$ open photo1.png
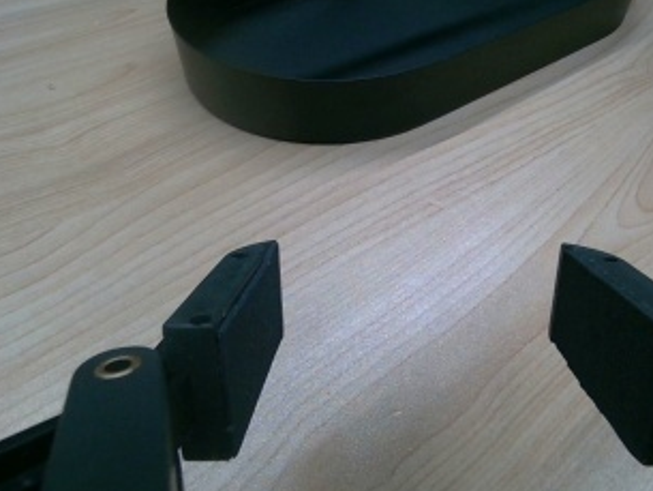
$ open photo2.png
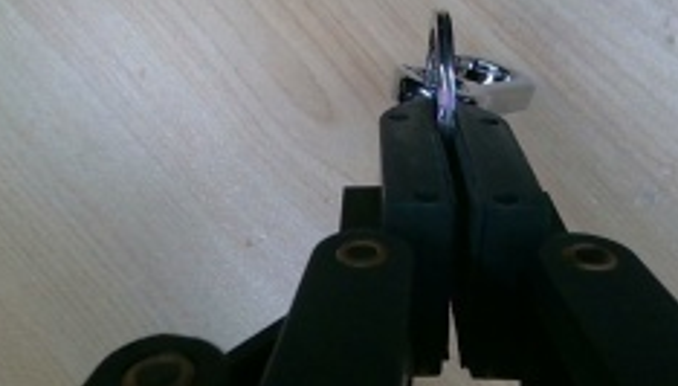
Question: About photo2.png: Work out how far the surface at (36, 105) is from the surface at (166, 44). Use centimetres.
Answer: 4 centimeters

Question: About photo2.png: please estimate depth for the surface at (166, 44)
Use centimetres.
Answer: 17 centimeters

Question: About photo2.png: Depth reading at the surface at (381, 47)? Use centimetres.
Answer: 17 centimeters

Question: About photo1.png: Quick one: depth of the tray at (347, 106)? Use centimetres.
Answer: 19 centimeters

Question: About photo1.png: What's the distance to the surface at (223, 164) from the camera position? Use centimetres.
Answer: 20 centimeters

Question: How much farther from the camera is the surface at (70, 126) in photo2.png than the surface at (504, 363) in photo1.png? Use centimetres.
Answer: 4 centimeters

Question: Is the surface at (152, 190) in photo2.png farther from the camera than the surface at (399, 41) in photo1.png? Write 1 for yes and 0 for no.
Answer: 0

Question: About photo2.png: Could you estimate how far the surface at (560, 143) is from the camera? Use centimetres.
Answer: 16 centimeters

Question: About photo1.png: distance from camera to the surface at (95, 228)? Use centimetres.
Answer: 18 centimeters

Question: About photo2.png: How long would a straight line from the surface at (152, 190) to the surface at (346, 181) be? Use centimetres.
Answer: 5 centimeters

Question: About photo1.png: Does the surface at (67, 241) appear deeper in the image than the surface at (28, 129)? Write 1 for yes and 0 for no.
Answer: 0

